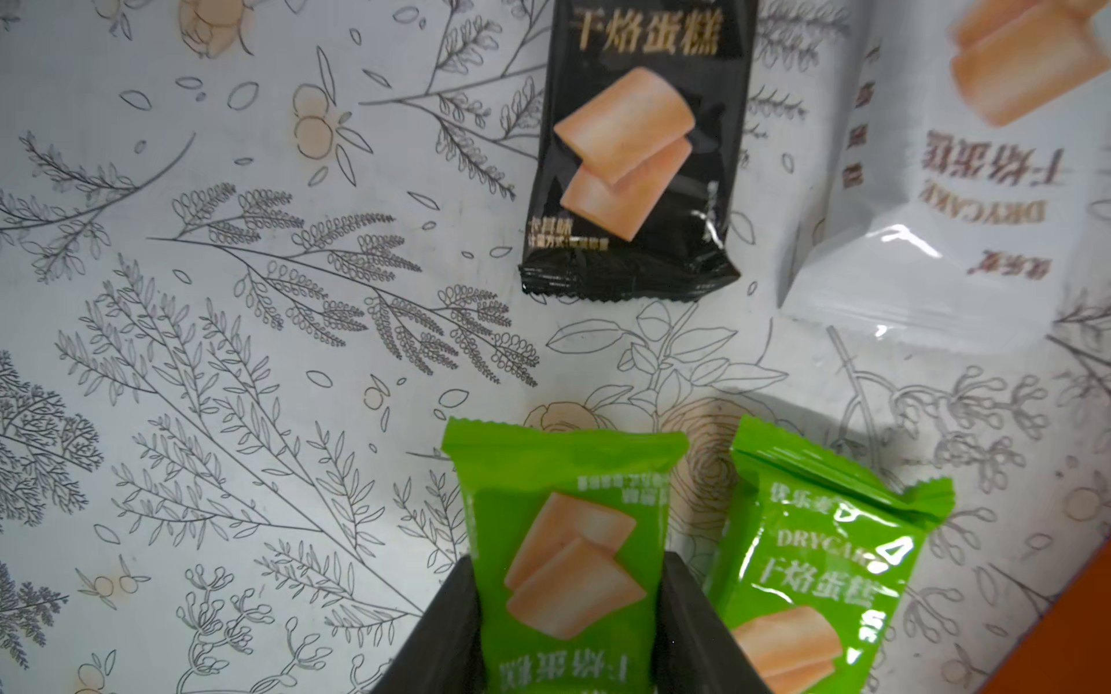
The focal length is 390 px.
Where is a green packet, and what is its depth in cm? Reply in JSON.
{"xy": [823, 538], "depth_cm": 9.5}
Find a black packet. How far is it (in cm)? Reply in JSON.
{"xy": [673, 264], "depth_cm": 9.1}
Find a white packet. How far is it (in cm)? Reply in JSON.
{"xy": [978, 119], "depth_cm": 8.0}
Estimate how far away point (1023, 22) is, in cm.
7.7
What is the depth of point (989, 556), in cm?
10.6
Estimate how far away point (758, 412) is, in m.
0.106
